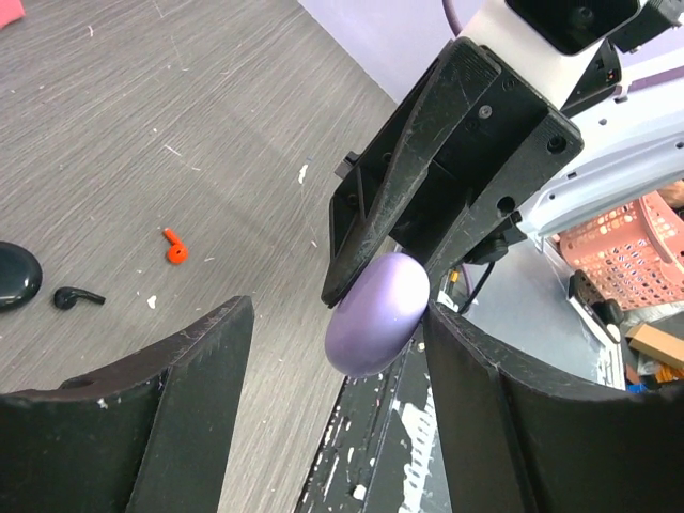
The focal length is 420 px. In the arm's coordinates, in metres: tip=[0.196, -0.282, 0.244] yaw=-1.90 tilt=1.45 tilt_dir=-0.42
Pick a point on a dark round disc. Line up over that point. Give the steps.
Dark round disc: pixel (19, 267)
Where the gripper would land: (162, 407)
Offset right in the picture ≈ -0.113 m
Offset up in the picture ≈ 0.071 m
Picture right, in the arm's axes = (cos(yaw), sin(yaw)) = (cos(-1.90), sin(-1.90)) = (-0.323, -0.946)
Picture up, in the arm's axes = (-sin(yaw), cos(yaw)) = (0.946, -0.323)
Move = offset right × picture right + offset up × picture up = -0.113 × (-0.323, -0.946) + 0.071 × (0.946, -0.323) = (0.104, 0.084) m
Target = tip + move = (0.196, -0.282) + (0.104, 0.084) = (0.300, -0.198) m
Distance to move = √(0.104² + 0.084²) = 0.134 m
Lined up already (within 0.02 m)? 0.134 ≥ 0.02, so no
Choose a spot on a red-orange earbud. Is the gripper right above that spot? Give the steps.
Red-orange earbud: pixel (176, 253)
Where the gripper would land: (162, 407)
Offset right in the picture ≈ -0.017 m (measured in the arm's xy plane; from this camera angle, the point appears right of the landing spot)
Offset up in the picture ≈ 0.122 m
Picture right, in the arm's axes = (cos(yaw), sin(yaw)) = (cos(-1.90), sin(-1.90)) = (-0.323, -0.946)
Picture up, in the arm's axes = (-sin(yaw), cos(yaw)) = (0.946, -0.323)
Move = offset right × picture right + offset up × picture up = -0.017 × (-0.323, -0.946) + 0.122 × (0.946, -0.323) = (0.121, -0.023) m
Target = tip + move = (0.196, -0.282) + (0.121, -0.023) = (0.317, -0.305) m
Distance to move = √(0.121² + (-0.023)²) = 0.123 m
Lined up (within 0.02 m)? 0.123 ≥ 0.02, so no
